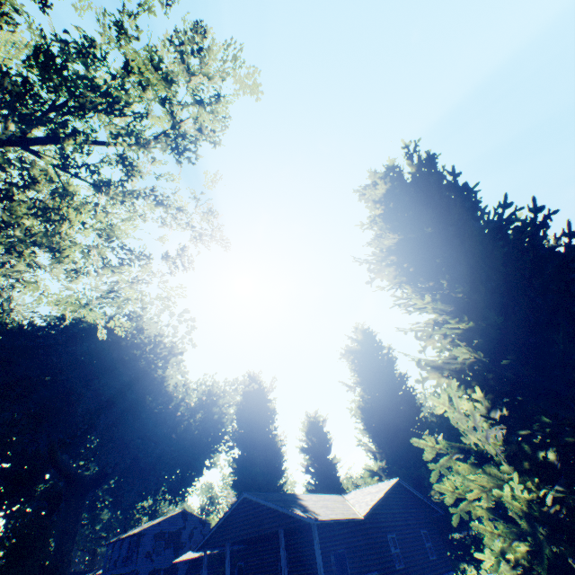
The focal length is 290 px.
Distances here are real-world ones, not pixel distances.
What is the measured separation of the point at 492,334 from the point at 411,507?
22.6 m

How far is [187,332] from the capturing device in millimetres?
34719

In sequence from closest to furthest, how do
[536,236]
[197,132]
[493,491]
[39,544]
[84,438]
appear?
[493,491] → [197,132] → [536,236] → [39,544] → [84,438]

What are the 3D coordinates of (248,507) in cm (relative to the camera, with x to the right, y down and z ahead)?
(-254, 1429, 1870)

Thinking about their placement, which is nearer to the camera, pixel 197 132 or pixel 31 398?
pixel 197 132

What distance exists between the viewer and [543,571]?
4.00 meters

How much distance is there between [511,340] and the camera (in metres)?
6.61

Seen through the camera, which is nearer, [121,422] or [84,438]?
[121,422]

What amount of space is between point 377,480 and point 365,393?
335 inches

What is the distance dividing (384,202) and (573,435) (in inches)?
348

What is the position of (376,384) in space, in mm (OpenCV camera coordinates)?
(10786, 11653, 34688)

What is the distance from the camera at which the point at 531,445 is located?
19.1 feet

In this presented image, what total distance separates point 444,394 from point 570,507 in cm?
366

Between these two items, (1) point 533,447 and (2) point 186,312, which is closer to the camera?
(1) point 533,447

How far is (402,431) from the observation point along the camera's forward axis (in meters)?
28.2

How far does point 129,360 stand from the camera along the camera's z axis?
24781 mm

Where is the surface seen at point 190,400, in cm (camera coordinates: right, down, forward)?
(-1025, 1196, 3050)

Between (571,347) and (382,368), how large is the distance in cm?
3181

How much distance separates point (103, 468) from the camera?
27.1 meters

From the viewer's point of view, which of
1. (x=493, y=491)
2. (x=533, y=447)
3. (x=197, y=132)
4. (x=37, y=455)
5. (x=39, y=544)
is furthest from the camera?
(x=37, y=455)

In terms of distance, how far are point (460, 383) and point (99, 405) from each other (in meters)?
28.5

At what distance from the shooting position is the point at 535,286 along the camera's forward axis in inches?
262

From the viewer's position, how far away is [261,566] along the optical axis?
21.7 meters
